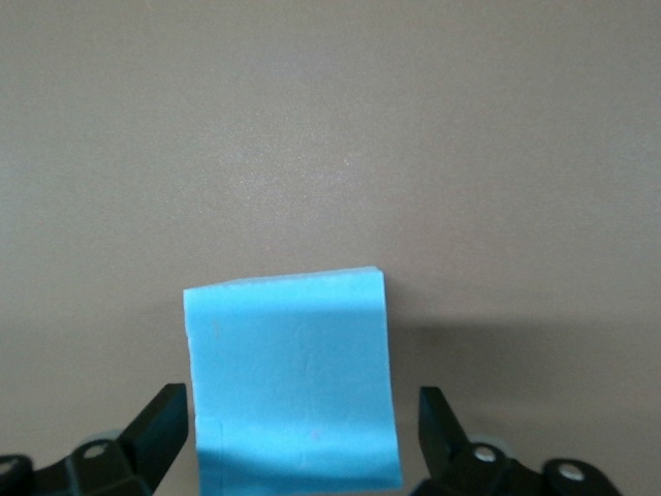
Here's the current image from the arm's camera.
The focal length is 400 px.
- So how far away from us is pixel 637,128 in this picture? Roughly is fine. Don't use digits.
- seventeen centimetres
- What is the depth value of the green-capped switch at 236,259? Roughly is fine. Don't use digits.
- no green-capped switch in this image
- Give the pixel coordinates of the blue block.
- 294,383
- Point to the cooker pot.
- can't see any cooker pot
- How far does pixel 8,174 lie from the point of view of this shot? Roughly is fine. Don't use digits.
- nineteen centimetres
